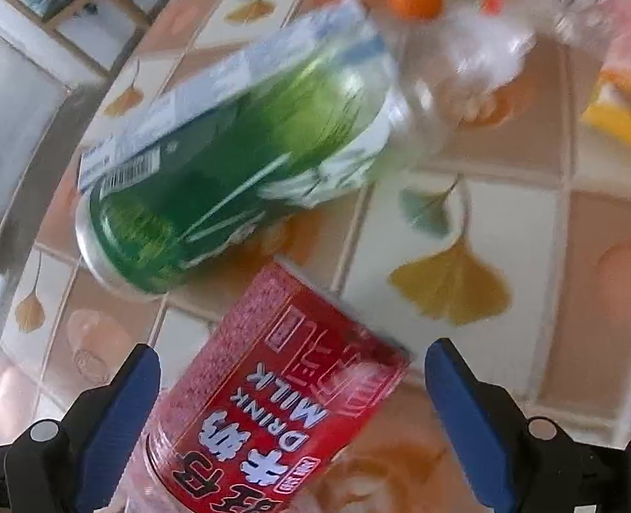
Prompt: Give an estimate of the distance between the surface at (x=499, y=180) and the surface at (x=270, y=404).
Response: 14.3 cm

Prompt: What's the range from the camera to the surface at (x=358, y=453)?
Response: 16.0 cm

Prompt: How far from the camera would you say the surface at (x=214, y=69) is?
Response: 21.0 cm

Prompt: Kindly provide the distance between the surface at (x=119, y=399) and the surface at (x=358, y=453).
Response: 11.1 cm

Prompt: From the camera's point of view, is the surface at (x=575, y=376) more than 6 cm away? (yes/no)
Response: yes

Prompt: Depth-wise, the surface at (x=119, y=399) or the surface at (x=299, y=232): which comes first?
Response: the surface at (x=119, y=399)

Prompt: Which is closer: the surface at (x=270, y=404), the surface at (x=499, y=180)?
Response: the surface at (x=270, y=404)

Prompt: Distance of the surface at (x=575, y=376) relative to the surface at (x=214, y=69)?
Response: 23.7 cm

